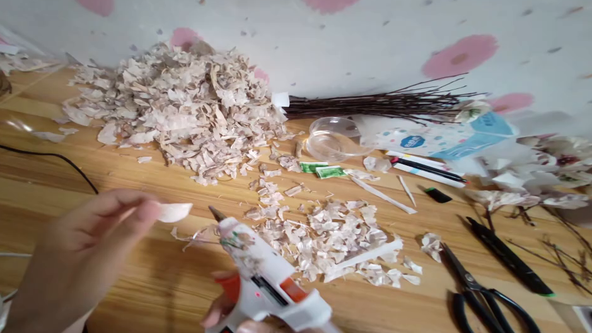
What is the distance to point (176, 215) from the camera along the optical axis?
0.364 ft

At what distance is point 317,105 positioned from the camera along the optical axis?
0.463 m

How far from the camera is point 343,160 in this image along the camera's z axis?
42.8cm

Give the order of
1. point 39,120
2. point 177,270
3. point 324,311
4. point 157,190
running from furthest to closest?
point 39,120, point 157,190, point 177,270, point 324,311

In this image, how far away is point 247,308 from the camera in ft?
0.405

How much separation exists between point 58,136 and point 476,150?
0.742m

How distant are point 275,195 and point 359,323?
22.9 centimetres

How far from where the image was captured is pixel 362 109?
0.435 meters

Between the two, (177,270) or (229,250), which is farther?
(177,270)

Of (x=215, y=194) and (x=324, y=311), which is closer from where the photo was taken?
(x=324, y=311)

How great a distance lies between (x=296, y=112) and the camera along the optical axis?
0.472m

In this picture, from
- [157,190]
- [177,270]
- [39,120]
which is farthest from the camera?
[39,120]

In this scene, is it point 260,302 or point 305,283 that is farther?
point 305,283

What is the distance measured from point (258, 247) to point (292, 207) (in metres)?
0.189

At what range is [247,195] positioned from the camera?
0.305 meters

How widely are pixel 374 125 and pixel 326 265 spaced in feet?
1.055

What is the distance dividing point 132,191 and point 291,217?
242mm

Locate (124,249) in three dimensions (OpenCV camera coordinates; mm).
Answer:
(-97, 64, 85)

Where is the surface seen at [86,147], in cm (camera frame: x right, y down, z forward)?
(-33.6, -4.6, 24.3)

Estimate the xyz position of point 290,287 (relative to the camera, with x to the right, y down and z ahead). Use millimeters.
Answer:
(-3, 109, 131)

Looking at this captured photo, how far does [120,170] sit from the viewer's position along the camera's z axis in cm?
24.4

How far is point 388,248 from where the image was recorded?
325 mm

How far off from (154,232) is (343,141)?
394mm
